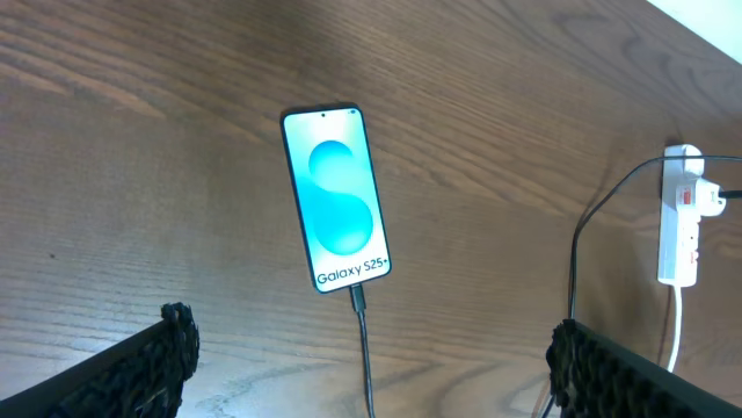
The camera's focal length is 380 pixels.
**Planning a pinch grasp on the phone: how wide is it? Tell me briefly.**
roughly 74mm

**Can you tell me whether the narrow white power strip at (691, 201) or the phone is closer to the camera? Tell me briefly.**
The phone, I think.

**What is the true length of the phone, not its size in pixels? Tell me briefly.**
Maybe 161mm.

